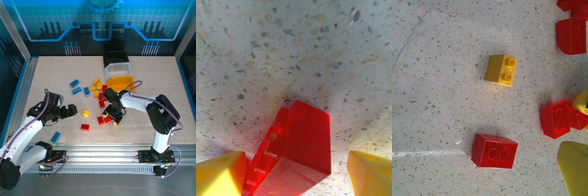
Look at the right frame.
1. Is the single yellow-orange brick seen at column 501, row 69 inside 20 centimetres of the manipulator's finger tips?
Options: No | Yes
Yes
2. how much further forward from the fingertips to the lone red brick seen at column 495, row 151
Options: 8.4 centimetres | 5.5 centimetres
8.4 centimetres
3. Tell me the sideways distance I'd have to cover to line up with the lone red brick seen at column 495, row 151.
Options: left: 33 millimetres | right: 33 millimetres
right: 33 millimetres
